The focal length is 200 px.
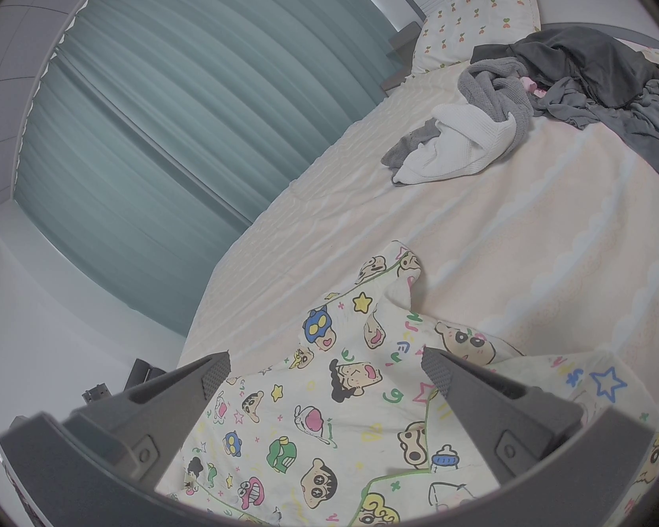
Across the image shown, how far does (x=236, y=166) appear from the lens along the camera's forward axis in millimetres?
1158

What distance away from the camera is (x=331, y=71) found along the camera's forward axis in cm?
95.0

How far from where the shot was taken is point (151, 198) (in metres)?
1.127

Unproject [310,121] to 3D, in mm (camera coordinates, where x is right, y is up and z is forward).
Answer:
(-109, 881, 1099)

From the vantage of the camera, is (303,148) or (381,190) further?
(303,148)

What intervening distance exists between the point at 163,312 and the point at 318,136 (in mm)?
2183

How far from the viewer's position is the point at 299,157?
120.7cm

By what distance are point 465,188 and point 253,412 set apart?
0.427 meters

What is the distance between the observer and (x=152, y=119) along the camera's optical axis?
84.3 cm

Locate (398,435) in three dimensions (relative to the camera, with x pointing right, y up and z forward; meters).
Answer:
(0.054, -0.132, 0.126)

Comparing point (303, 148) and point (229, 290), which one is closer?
point (229, 290)

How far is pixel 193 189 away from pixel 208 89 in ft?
2.159

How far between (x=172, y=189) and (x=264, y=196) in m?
0.673

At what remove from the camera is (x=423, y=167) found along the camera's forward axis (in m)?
0.273

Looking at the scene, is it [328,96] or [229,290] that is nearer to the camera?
[229,290]

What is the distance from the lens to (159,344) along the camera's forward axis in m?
1.681

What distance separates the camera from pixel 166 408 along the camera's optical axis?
45 mm

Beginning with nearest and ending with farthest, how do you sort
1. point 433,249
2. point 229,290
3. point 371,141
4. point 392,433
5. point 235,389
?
point 392,433, point 433,249, point 235,389, point 371,141, point 229,290

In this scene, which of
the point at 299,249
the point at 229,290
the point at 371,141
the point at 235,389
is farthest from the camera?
the point at 229,290

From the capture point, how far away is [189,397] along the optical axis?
5.7 cm

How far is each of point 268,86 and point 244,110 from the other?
0.209 metres

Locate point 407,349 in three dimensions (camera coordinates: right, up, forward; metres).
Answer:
(0.058, -0.064, 0.142)

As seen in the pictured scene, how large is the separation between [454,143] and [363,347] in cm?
28.2
